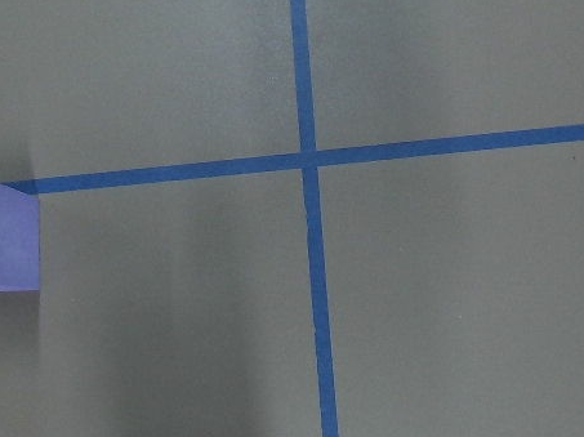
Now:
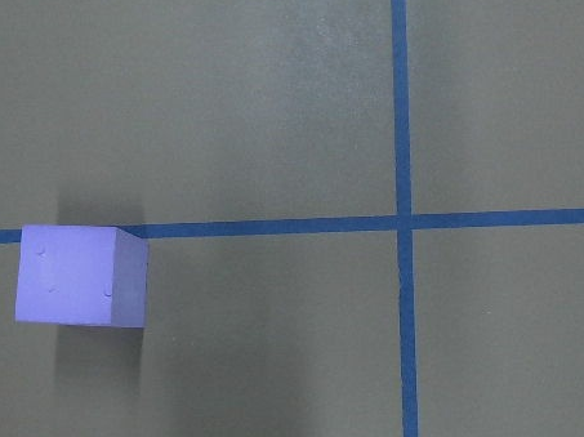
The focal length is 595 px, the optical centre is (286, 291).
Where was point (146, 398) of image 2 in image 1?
[47, 365]
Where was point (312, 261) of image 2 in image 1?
[215, 207]
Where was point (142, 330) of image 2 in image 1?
[38, 293]
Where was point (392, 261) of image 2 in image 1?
[299, 201]
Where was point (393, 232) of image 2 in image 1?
[298, 171]
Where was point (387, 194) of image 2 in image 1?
[290, 130]
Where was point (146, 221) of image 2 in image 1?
[35, 175]
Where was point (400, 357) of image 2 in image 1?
[312, 303]
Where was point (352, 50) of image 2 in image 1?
out of view
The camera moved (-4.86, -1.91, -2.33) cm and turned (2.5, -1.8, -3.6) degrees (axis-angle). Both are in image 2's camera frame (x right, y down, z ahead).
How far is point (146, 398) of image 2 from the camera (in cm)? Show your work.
Match in image 1: (47, 365)
Lens distortion: small
Without the rotation = (47, 365) rotated by (-2.5, 1.8, 3.6) degrees = (62, 376)
Shift in x = 62 - 146 = -84 px
Pixels from centre = 62 - 286 = -224 px
Depth = (focal length * move right - pixels from centre * move ahead) / shift = (595 * (-4.86) - (-224) * (-2.33)) / (-84) = (-2891.7 - 521.92) / (-84) = -3413.62 / (-84) = 40.6 cm
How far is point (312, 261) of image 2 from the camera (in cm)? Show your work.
Match in image 1: (215, 207)
Lens distortion: small
Without the rotation = (215, 207) rotated by (-2.5, 1.8, 3.6) degrees = (239, 230)
Shift in x = 239 - 312 = -73 px
Pixels from centre = 239 - 286 = -47 px
Depth = (focal length * move right - pixels from centre * move ahead) / shift = (595 * (-4.86) - (-47) * (-2.33)) / (-73) = (-2891.7 - 109.51) / (-73) = -3001.21 / (-73) = 41.1 cm
